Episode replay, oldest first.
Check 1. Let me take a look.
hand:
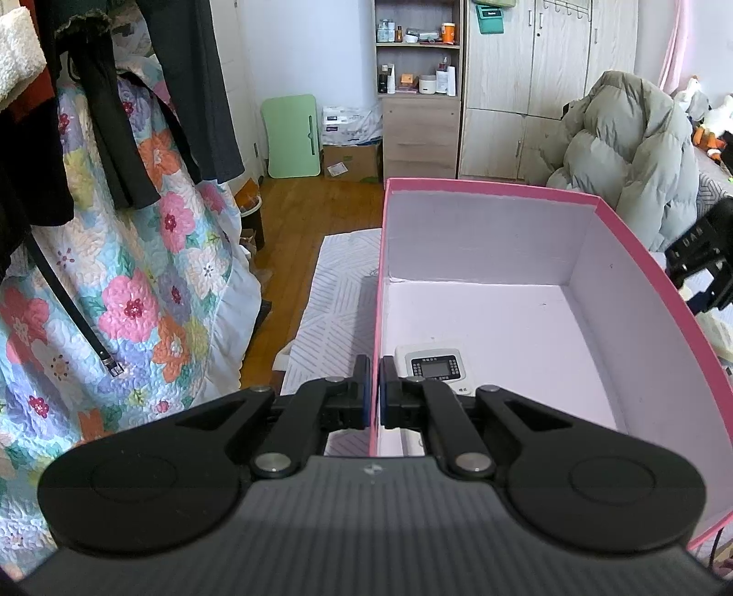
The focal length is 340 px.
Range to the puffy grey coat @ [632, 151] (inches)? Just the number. 28.7
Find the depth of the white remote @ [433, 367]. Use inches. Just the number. 9.7
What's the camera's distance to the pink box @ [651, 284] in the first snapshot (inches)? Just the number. 7.4
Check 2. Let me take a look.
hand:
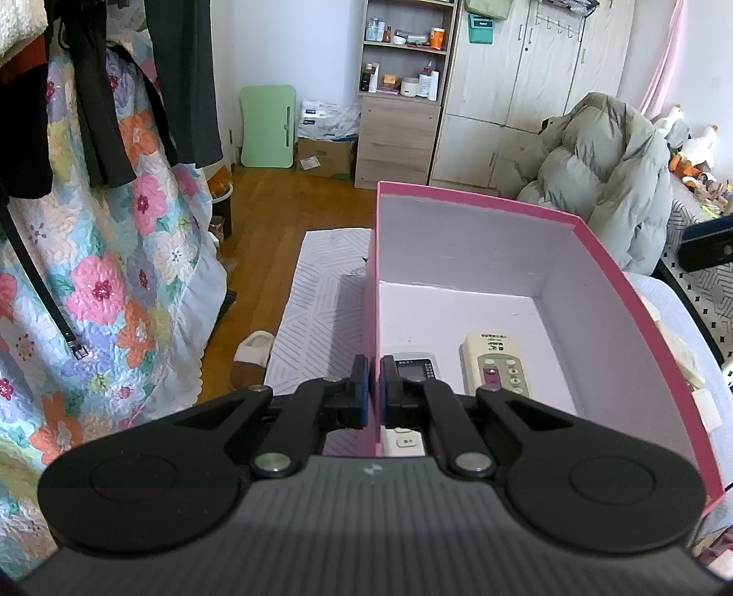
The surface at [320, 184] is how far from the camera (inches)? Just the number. 83.8
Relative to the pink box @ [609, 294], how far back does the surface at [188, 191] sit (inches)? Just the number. 28.3
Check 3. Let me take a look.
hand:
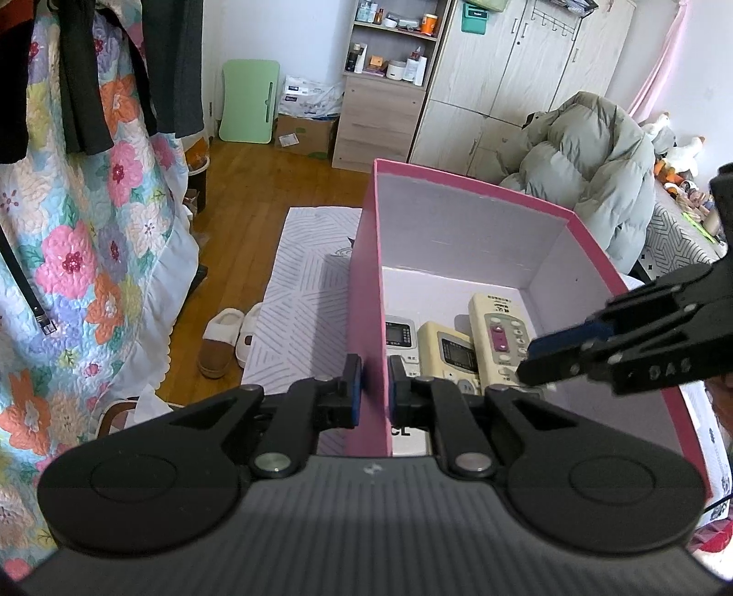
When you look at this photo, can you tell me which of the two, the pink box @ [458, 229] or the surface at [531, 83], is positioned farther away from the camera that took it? surface at [531, 83]
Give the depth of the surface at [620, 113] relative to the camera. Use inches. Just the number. 28.2
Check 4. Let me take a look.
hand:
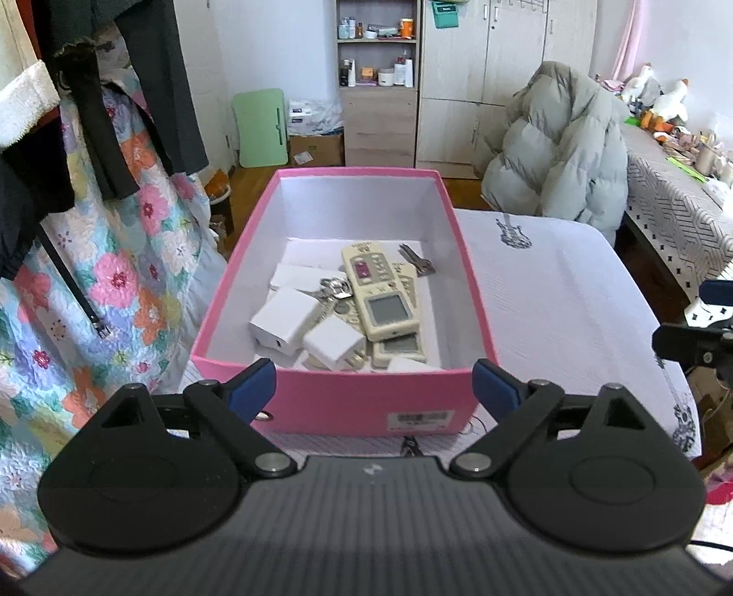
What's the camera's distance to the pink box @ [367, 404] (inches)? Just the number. 9.1
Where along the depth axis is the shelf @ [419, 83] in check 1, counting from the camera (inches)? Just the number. 68.4
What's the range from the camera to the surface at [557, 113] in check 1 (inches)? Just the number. 65.2
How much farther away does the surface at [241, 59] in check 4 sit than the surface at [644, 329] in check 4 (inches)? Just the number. 61.0
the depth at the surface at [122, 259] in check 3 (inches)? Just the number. 28.7
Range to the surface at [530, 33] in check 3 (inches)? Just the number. 54.8
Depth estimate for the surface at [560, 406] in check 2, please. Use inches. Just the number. 10.0
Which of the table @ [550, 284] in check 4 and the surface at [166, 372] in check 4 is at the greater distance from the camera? surface at [166, 372] in check 4
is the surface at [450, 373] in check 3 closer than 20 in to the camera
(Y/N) Y
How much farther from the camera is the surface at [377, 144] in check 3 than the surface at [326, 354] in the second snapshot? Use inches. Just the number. 66.8
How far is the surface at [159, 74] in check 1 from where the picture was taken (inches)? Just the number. 24.3
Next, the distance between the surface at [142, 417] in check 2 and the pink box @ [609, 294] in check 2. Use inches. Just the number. 41.3
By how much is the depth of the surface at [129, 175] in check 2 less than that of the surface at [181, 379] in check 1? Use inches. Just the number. 5.5
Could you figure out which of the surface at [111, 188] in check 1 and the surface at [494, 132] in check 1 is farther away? surface at [494, 132] in check 1
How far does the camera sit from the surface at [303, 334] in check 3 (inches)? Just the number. 9.9
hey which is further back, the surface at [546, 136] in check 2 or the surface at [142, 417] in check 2 surface at [546, 136] in check 2
